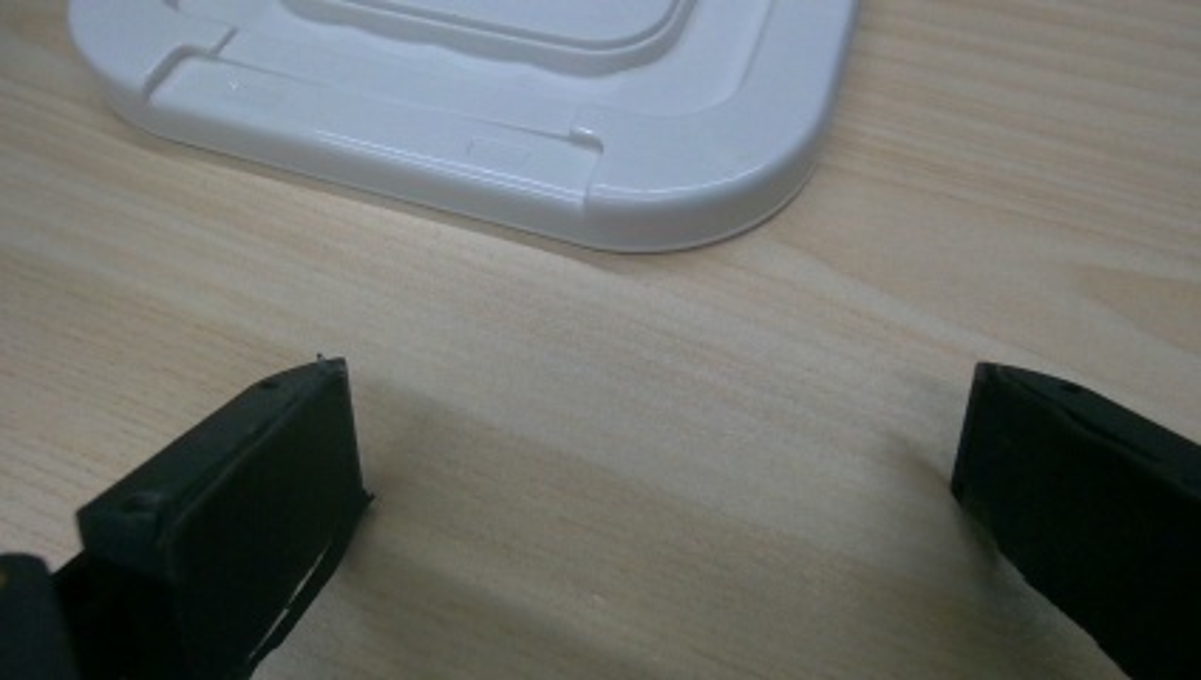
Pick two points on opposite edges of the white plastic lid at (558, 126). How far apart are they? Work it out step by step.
Real span ≈ 13.9 cm
Endpoints: (143, 126), (822, 126)
Span in pixels = 822 - 143 = 679 px
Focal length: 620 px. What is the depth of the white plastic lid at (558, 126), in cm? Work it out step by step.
Distance from the camera = focal length · real span / span in pixels = 620 · 13.9 / 679 = 12.7 cm
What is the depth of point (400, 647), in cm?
8.7
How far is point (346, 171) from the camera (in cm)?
12.1
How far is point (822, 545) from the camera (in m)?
0.09
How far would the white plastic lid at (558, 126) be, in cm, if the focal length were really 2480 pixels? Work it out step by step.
Distance from the camera = focal length · real span / span in pixels = 2480 · 13.9 / 679 = 50.8 cm
